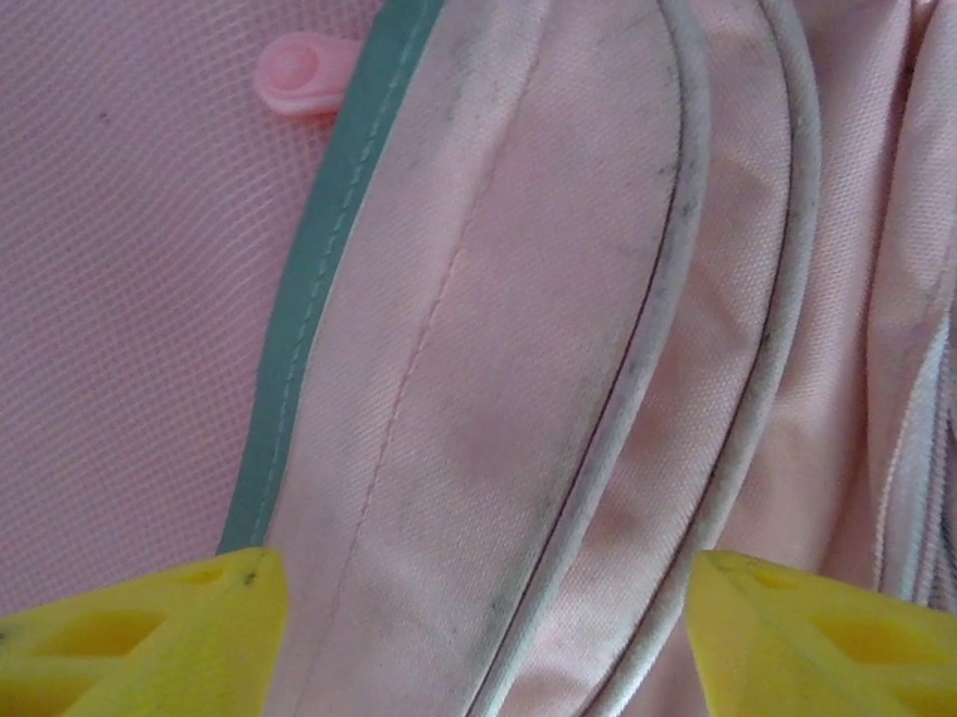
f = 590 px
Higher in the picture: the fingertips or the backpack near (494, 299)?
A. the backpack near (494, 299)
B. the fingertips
A
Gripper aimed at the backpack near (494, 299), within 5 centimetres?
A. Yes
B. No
A
